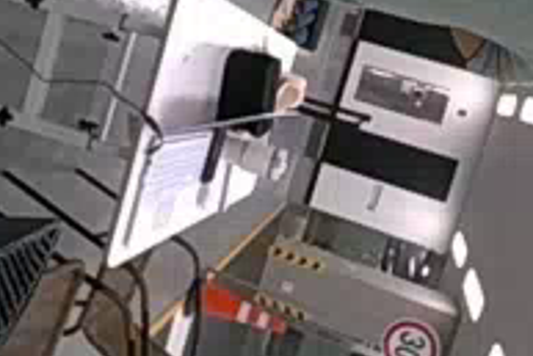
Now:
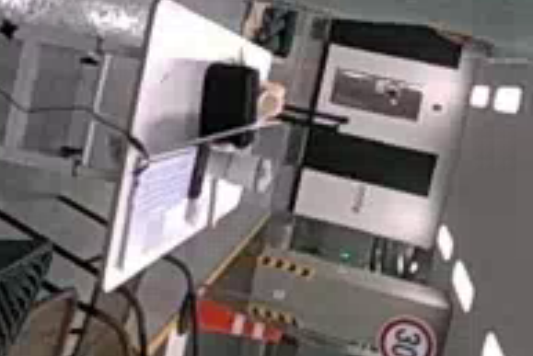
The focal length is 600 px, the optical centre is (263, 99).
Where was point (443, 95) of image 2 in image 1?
[469, 100]
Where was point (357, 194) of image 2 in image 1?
[374, 192]
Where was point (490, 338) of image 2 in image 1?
[495, 349]
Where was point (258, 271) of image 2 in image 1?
[268, 261]
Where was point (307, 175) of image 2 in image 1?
[326, 169]
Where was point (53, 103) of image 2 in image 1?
[74, 76]
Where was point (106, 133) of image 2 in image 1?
[125, 110]
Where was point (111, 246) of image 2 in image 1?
[119, 223]
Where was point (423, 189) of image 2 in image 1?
[442, 193]
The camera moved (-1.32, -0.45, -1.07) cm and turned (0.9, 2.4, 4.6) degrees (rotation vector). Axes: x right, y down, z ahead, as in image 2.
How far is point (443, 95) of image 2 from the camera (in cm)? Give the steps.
In image 1: (469, 100)
Lens distortion: small
Without the rotation = (469, 100) rotated by (-0.9, -2.4, -4.6) degrees = (441, 94)
Disparity in x = 441 - 443 = -2 px, too small to triangulate
Depth ≈ 941.0 cm
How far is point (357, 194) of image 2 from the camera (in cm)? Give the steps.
In image 1: (374, 192)
Lens distortion: small
Without the rotation = (374, 192) rotated by (-0.9, -2.4, -4.6) degrees = (356, 193)
Disparity in x = 356 - 357 = -1 px, too small to triangulate
Depth ≈ 958.2 cm
